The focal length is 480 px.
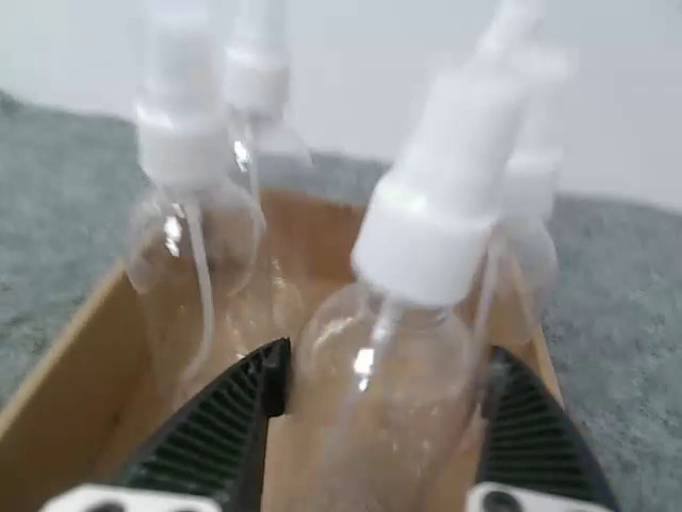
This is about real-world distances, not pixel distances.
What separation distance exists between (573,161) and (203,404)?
33.6 cm

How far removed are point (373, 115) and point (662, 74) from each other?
193mm

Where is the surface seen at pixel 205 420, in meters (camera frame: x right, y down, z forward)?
(-0.028, 0.032, 0.093)

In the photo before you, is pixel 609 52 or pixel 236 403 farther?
pixel 609 52

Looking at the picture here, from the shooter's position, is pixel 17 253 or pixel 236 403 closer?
pixel 236 403

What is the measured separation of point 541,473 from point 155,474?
0.212 ft

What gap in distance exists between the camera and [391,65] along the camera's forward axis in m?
0.35

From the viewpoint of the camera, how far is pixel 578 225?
32.7cm

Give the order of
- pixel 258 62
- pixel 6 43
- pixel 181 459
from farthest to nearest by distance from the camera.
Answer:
pixel 6 43 → pixel 258 62 → pixel 181 459

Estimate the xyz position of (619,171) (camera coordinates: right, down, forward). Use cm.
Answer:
(19.4, -6.2, 34.8)

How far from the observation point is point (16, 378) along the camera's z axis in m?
0.22

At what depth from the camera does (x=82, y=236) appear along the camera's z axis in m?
0.30

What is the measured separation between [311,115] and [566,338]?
24.9 centimetres

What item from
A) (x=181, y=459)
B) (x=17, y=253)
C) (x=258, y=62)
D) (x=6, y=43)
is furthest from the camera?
(x=6, y=43)

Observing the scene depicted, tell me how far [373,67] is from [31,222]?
0.832ft

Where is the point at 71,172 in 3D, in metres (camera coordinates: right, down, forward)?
(-0.207, -0.063, 0.358)

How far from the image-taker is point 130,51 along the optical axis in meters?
0.38

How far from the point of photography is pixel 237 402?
102 millimetres

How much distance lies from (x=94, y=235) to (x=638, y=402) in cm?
31.9

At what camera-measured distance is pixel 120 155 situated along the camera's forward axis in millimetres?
378

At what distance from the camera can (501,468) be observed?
3.27 inches

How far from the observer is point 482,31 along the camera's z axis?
317 millimetres

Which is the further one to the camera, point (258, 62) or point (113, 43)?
point (113, 43)
